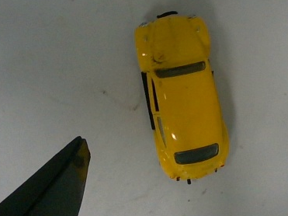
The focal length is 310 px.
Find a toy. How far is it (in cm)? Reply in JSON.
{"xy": [181, 105], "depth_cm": 16.7}
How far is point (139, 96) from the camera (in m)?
0.201
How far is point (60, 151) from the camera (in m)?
0.092
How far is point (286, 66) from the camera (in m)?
0.225
